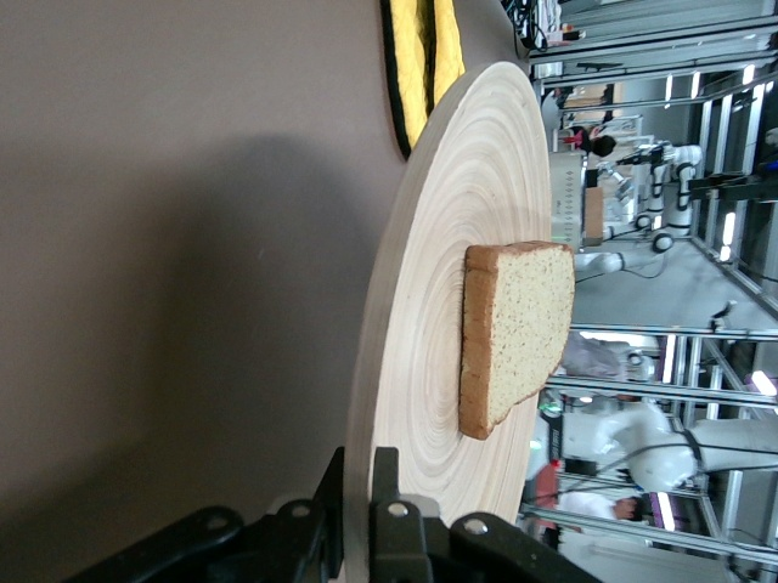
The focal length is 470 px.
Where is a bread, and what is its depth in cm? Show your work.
Location: (519, 286)
Edge pixels: (513, 404), (521, 242)
Apparent size = sqrt((521 - 513)^2 + (404 - 242)^2) = 162 px
Real size: about 9.9 cm
Depth = focal length * real size / apparent size = 470 * 9.9 / 162 = 28.7 cm
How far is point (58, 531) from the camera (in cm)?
15.6
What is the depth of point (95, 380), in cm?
16.7
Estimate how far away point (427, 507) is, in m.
0.15
